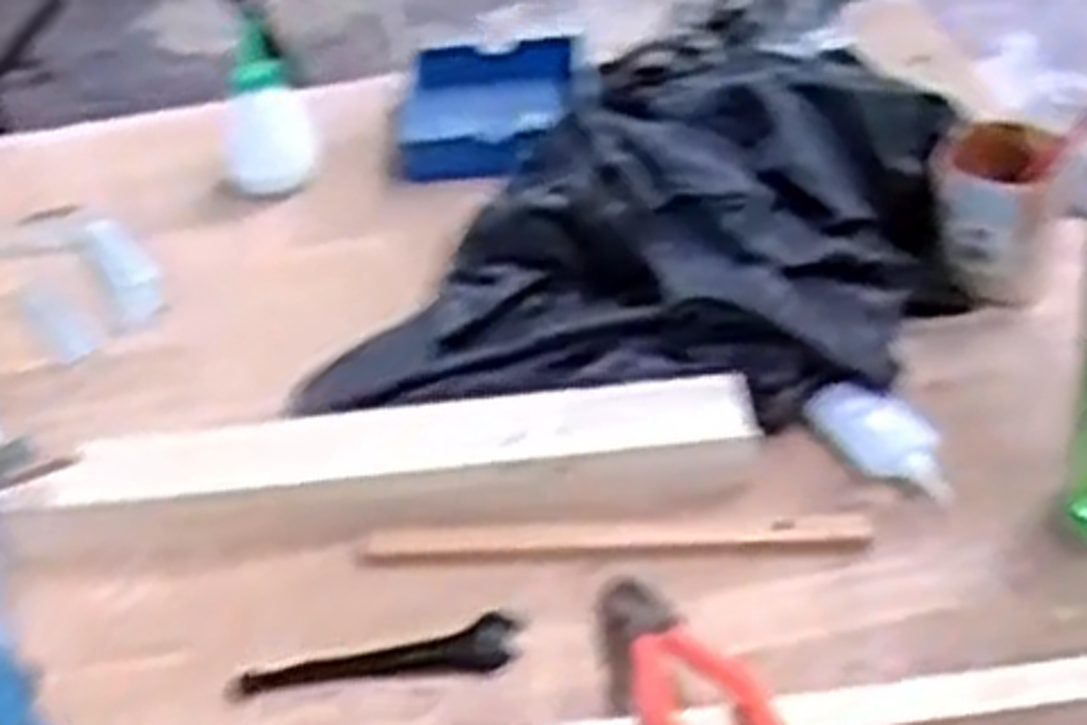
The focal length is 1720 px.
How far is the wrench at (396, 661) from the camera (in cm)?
91.0
